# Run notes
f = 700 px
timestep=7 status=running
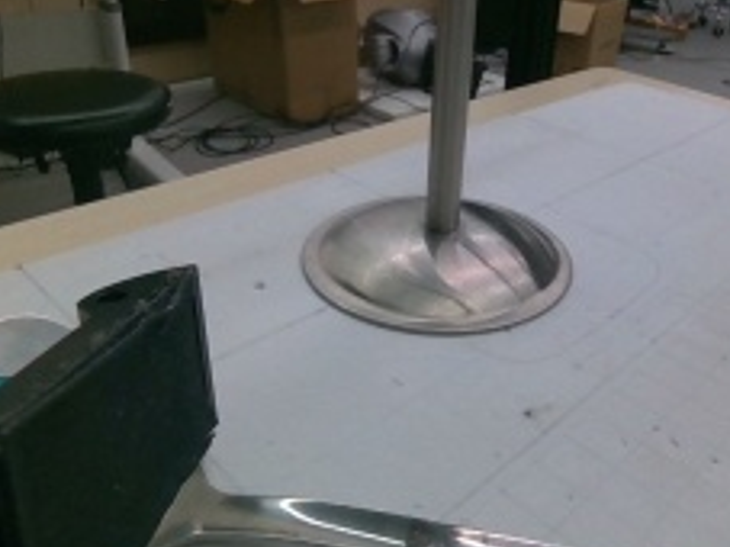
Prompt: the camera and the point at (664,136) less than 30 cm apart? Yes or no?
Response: No.

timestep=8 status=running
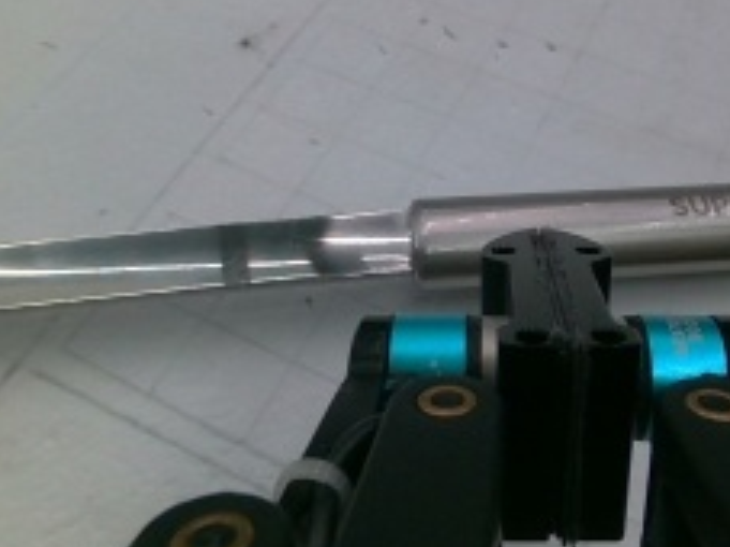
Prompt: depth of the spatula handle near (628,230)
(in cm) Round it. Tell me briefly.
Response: I'd estimate 15 cm.

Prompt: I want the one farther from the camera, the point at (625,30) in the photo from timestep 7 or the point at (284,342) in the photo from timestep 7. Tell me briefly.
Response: My answer is the point at (625,30) in the photo from timestep 7.

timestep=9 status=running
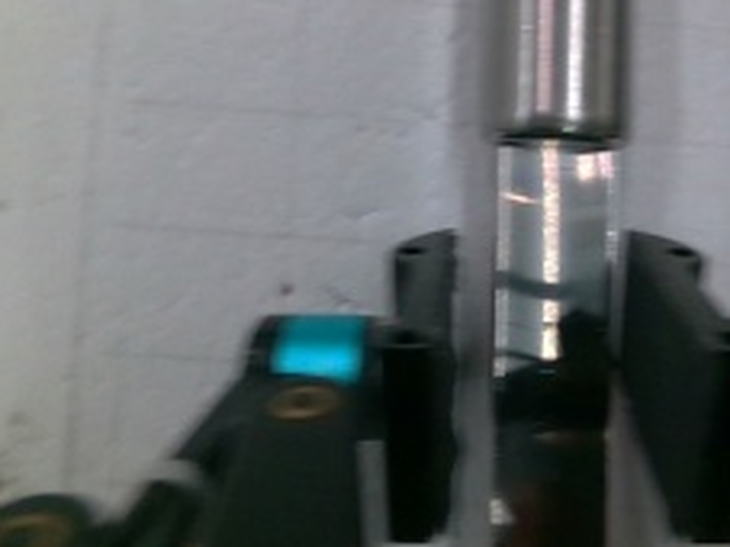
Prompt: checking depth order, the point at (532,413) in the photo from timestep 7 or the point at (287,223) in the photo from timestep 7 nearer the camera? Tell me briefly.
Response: Should be the point at (532,413) in the photo from timestep 7.

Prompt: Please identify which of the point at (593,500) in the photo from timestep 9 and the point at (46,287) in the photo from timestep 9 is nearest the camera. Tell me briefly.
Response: The point at (593,500) in the photo from timestep 9, it seems.

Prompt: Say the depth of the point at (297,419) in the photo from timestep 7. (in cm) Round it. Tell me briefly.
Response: The depth is 28 cm.

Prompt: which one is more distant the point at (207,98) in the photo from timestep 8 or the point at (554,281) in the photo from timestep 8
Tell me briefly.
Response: The point at (207,98) in the photo from timestep 8 is the more distant one.

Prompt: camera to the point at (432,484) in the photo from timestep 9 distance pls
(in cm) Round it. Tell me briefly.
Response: The point at (432,484) in the photo from timestep 9 sits about 7 cm away.

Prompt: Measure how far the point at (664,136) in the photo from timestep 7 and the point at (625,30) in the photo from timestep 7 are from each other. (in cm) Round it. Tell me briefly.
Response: ~363 cm

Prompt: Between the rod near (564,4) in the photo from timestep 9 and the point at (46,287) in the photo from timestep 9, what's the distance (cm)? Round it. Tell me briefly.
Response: Close to 9 cm.

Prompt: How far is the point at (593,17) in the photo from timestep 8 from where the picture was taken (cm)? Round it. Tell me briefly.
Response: Close to 20 cm.

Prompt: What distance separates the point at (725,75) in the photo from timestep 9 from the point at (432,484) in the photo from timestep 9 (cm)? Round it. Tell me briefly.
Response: Roughly 8 cm.

